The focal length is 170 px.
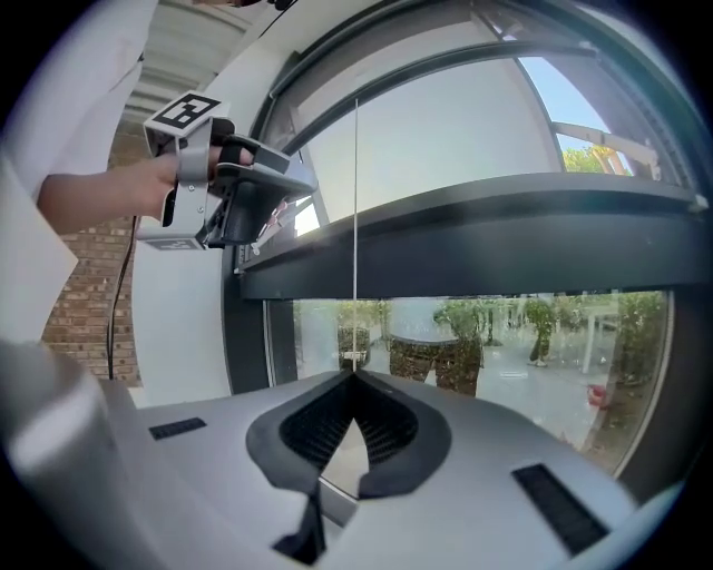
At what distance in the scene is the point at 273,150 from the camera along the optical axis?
0.13 meters

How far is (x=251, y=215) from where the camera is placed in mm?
162

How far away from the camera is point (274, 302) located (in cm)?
49.0

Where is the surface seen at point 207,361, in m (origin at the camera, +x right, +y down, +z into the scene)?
(-0.423, 0.212, 0.367)

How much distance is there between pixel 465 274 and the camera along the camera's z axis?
12.7 centimetres

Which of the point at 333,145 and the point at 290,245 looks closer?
the point at 290,245

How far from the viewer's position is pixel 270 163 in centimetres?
12.9

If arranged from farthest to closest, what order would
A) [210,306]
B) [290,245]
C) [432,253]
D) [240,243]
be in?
1. [210,306]
2. [290,245]
3. [240,243]
4. [432,253]

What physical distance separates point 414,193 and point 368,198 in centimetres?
15.9

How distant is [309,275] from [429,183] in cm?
43.5

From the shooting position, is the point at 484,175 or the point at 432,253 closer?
the point at 432,253

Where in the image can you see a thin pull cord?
[354, 256]

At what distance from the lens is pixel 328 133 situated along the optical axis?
506 millimetres

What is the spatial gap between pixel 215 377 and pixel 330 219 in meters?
0.68

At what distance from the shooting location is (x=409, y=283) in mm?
156

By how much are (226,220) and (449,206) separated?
21.5 cm

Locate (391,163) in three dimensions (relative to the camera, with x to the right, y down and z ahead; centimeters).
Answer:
(11.3, -38.7, 44.9)

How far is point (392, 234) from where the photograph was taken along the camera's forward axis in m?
0.16
